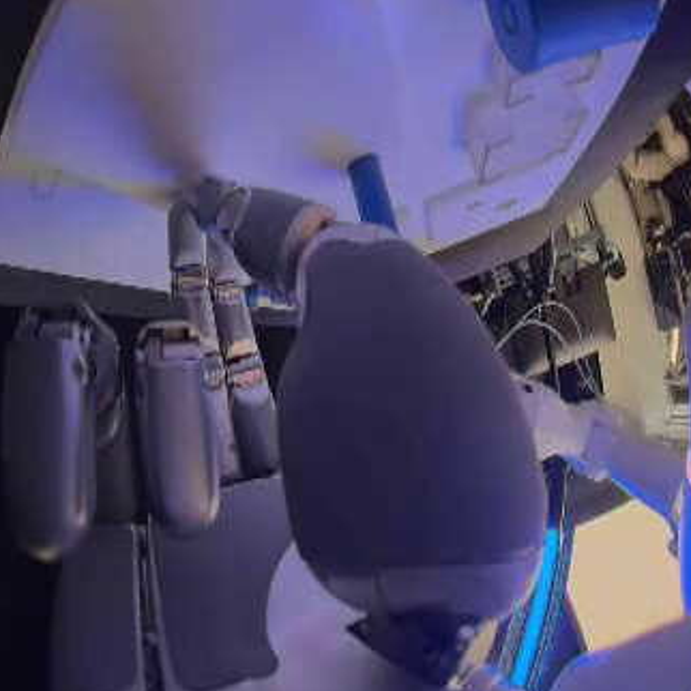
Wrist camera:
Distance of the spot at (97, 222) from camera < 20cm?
Yes
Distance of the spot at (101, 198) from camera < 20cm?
Yes
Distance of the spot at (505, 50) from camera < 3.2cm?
No
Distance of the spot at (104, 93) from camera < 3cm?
No
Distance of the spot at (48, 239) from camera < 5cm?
No
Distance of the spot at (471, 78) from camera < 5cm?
No
